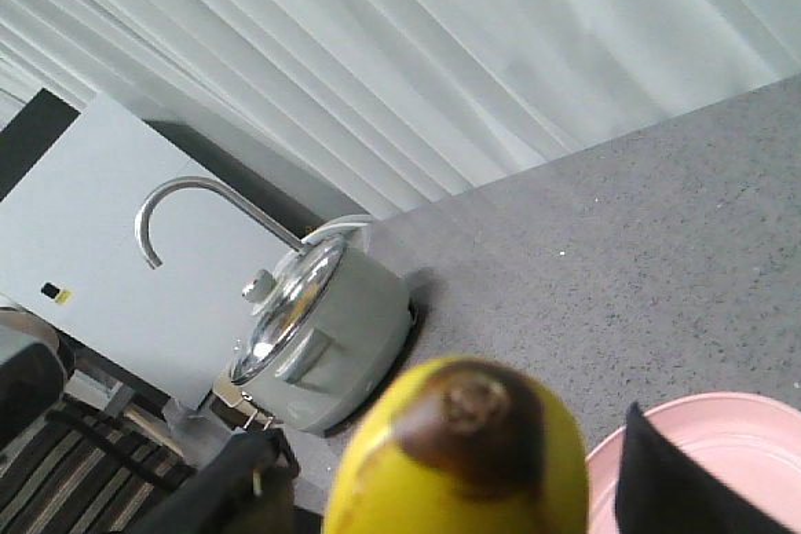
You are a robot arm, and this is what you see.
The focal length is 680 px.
To reach the pink plate at (753, 441), the banana would have to move horizontally in the image, toward the right.
toward the pink plate at (753, 441), the camera-relative depth direction for the banana: farther
